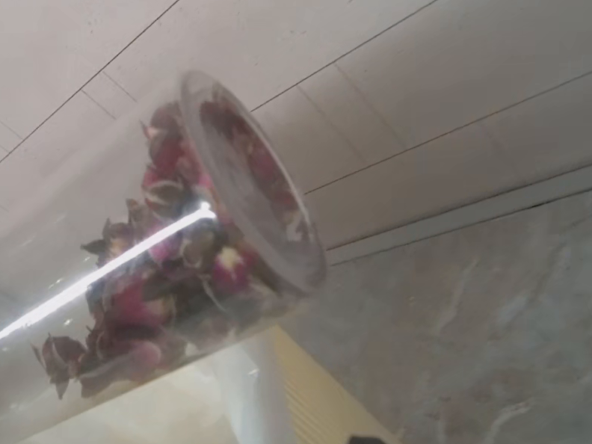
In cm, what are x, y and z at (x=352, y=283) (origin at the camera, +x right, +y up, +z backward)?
(5.0, -6.0, -60.8)

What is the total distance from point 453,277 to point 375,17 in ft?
0.774

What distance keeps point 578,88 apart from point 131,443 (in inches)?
17.33

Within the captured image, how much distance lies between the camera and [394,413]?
511 mm

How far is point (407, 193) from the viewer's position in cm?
59.6

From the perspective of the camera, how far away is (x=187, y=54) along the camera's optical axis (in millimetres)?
455

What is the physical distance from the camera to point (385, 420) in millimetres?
512

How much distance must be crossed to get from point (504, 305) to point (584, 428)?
97 mm

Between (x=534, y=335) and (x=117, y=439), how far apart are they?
329 mm

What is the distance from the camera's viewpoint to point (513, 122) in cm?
52.8

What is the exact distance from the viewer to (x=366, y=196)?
1.967ft

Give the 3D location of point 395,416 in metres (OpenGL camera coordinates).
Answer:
(0.073, -0.154, -0.509)

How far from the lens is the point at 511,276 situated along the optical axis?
20.55 inches

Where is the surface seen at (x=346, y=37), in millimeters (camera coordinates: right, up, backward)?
(37, 145, -453)

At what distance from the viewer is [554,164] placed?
562mm

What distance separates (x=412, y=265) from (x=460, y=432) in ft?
0.494

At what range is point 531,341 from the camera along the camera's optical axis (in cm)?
48.5

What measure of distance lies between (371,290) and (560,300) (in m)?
0.154
